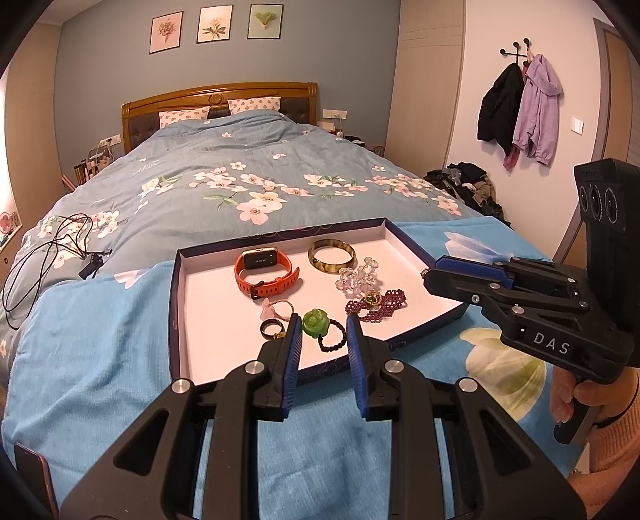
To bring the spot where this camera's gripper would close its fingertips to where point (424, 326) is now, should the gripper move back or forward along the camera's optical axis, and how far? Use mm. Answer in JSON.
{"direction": "forward", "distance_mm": 76}

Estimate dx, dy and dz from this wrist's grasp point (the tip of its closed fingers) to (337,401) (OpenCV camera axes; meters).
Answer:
(0.012, 0.079, 0.042)

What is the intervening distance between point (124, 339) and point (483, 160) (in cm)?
203.2

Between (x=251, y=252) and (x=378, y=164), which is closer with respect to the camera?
(x=251, y=252)

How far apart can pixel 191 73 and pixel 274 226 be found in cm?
206.0

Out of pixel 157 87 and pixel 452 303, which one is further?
pixel 157 87

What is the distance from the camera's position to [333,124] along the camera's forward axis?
2.204 metres

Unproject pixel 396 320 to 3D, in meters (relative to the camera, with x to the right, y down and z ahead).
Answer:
(0.077, 0.065, 0.244)

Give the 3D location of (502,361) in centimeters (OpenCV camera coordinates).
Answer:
(19.4, 11.1, 19.7)

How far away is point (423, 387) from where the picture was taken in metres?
0.066

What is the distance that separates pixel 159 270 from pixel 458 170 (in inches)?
70.62

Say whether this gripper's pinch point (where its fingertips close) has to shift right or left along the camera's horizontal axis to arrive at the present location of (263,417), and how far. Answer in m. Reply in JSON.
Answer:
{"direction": "left", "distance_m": 0.019}

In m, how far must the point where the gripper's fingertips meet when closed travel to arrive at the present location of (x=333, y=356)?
0.092

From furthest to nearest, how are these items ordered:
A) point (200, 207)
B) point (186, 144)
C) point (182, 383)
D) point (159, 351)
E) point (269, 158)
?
point (186, 144) > point (269, 158) > point (200, 207) > point (159, 351) > point (182, 383)

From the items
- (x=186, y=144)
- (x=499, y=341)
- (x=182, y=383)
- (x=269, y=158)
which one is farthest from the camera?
(x=186, y=144)

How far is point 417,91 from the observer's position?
71.80 inches

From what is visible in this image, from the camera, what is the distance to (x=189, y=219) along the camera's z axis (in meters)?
0.461

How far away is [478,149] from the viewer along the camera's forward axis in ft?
4.728

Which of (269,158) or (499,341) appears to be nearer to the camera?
(499,341)

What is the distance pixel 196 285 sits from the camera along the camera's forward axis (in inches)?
10.16

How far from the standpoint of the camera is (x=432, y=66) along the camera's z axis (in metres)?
1.537

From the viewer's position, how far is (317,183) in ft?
2.773

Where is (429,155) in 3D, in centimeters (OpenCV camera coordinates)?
(96.3, -92.7, 195.4)

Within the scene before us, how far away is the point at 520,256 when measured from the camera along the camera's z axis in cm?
36.8

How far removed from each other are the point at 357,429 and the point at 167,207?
57.3 centimetres

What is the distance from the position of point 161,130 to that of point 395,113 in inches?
88.02

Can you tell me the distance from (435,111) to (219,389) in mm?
2343
